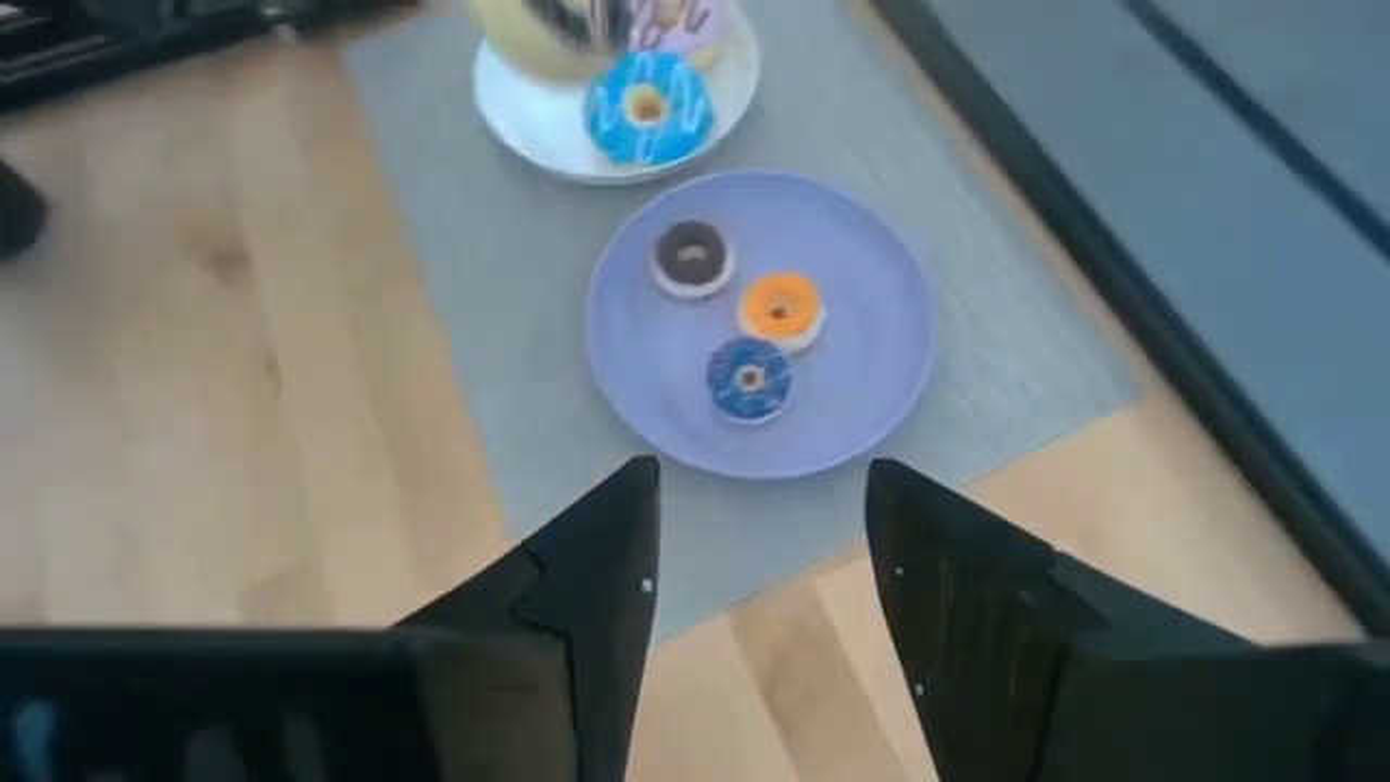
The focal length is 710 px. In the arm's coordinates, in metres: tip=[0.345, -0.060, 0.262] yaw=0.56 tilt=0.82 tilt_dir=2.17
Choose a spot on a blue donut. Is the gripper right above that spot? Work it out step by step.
Blue donut: pixel (646, 101)
Where the gripper would land: (734, 670)
Offset right in the picture: about -0.050 m
Offset up in the picture: about 0.335 m
Picture right, in the arm's axes = (cos(yaw), sin(yaw)) = (cos(0.56), sin(0.56)) = (0.847, 0.531)
Picture up, in the arm's axes = (-sin(yaw), cos(yaw)) = (-0.531, 0.847)
Move = offset right * picture right + offset up * picture up = -0.050 * (0.847, 0.531) + 0.335 * (-0.531, 0.847) = (-0.220, 0.257) m
Goal = tip + move = (0.345, -0.060) + (-0.220, 0.257) = (0.125, 0.197) m
Length of the move = sqrt((-0.220)^2 + 0.257^2) = 0.338 m
Lined up (within 0.02 m)? 0.338 >= 0.02, so no
